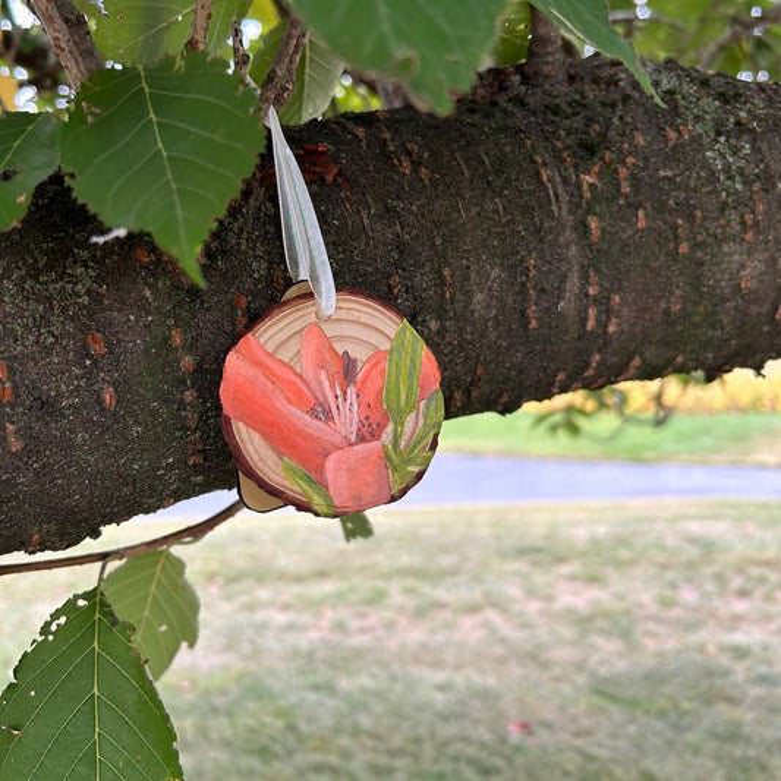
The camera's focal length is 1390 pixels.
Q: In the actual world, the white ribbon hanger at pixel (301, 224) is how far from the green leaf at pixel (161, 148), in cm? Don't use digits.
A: nine centimetres
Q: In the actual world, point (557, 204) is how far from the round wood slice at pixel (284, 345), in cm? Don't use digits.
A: fifteen centimetres
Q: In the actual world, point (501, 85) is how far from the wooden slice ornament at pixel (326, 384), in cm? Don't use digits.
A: nineteen centimetres
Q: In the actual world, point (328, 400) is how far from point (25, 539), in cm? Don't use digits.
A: twelve centimetres
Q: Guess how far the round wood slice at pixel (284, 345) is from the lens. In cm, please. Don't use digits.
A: forty-nine centimetres
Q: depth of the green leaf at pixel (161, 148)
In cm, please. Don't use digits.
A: forty-one centimetres
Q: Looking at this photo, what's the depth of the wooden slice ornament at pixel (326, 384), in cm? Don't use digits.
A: forty-nine centimetres
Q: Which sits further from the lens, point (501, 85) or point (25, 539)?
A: point (501, 85)
